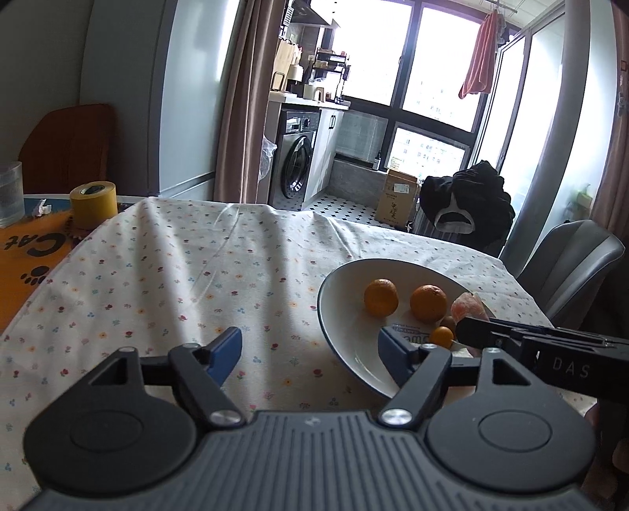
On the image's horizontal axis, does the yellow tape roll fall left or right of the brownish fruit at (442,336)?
left
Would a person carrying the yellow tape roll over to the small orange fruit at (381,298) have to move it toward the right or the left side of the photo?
right
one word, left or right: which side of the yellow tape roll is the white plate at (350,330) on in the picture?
right
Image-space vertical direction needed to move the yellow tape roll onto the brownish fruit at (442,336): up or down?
down
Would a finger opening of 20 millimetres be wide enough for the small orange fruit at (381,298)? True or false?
False
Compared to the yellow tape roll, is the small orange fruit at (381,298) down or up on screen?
down
